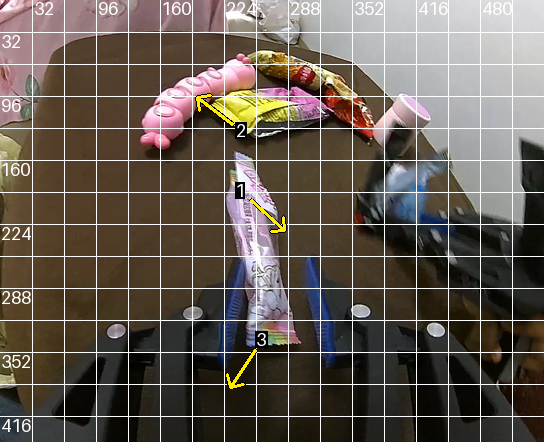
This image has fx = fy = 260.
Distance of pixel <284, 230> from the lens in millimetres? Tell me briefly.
Estimated at 171 millimeters.
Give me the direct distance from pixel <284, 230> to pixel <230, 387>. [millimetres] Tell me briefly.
Straight line: 105 millimeters.
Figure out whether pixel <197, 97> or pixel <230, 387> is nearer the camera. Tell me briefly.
I'd say pixel <230, 387>.
